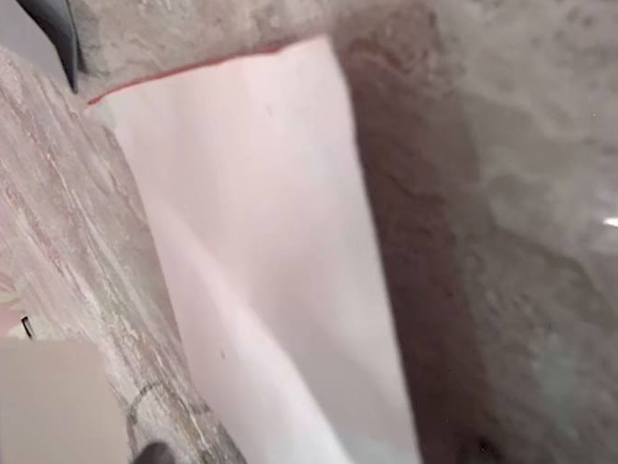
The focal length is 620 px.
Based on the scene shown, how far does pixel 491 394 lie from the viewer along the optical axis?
0.305 feet

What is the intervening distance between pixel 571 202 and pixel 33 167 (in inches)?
11.03

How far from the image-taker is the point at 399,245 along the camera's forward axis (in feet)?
0.309

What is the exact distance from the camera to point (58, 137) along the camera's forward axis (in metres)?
0.236

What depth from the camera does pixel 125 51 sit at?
5.77 inches

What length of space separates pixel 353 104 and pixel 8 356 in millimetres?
70

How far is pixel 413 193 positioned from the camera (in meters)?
0.086

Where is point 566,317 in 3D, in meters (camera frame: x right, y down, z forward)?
(0.030, 0.009, 0.075)

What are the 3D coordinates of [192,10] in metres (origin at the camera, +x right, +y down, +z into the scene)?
(-0.022, -0.040, 0.113)

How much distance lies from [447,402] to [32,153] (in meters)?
0.245

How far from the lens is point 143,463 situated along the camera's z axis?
0.093m

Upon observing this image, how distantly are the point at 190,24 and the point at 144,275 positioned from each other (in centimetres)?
11.9

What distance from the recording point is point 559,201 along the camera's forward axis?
68 mm

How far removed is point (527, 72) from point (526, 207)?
16 millimetres

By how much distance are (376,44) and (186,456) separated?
9.36 inches

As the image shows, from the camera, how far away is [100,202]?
225 mm

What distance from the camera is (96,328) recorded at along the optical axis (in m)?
0.333

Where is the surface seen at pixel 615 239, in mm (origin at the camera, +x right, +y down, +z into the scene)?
(32, 0, 65)
